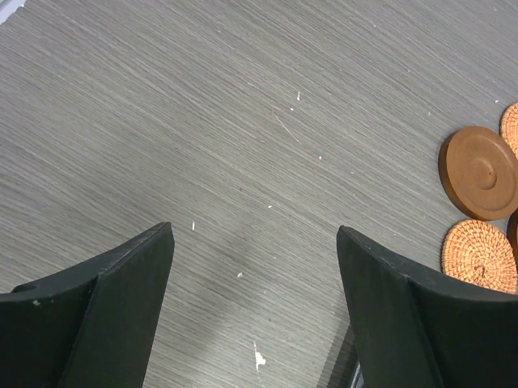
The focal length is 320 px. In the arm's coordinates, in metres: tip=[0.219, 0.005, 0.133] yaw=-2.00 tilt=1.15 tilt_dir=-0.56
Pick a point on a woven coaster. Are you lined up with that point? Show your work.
Woven coaster: pixel (480, 255)
Spot straight below the gripper: (214, 249)
Error right in the picture ~ 0.280 m
Error up in the picture ~ 0.002 m
Picture right, in the arm's axes = (cos(yaw), sin(yaw)) = (cos(-2.00), sin(-2.00)) = (-0.416, -0.909)
Picture up, in the arm's axes = (-sin(yaw), cos(yaw)) = (0.909, -0.416)
Move = error right * picture right + error up * picture up = 0.280 * (-0.416, -0.909) + 0.002 * (0.909, -0.416) = (-0.115, -0.255) m
New position = tip + move = (0.219, 0.005) + (-0.115, -0.255) = (0.104, -0.250) m
Distance to move = sqrt((-0.115)**2 + (-0.255)**2) = 0.280 m
Lined up (within 0.02 m)? 0.280 >= 0.02, so no
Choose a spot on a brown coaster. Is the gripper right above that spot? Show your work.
Brown coaster: pixel (480, 173)
Spot straight below the gripper: (214, 249)
Error right in the picture ~ 0.295 m
Error up in the picture ~ 0.092 m
Picture right, in the arm's axes = (cos(yaw), sin(yaw)) = (cos(-2.00), sin(-2.00)) = (-0.416, -0.909)
Picture up, in the arm's axes = (-sin(yaw), cos(yaw)) = (0.909, -0.416)
Move = error right * picture right + error up * picture up = 0.295 * (-0.416, -0.909) + 0.092 * (0.909, -0.416) = (-0.039, -0.306) m
New position = tip + move = (0.219, 0.005) + (-0.039, -0.306) = (0.180, -0.301) m
Distance to move = sqrt((-0.039)**2 + (-0.306)**2) = 0.308 m
Lined up (within 0.02 m)? 0.308 >= 0.02, so no
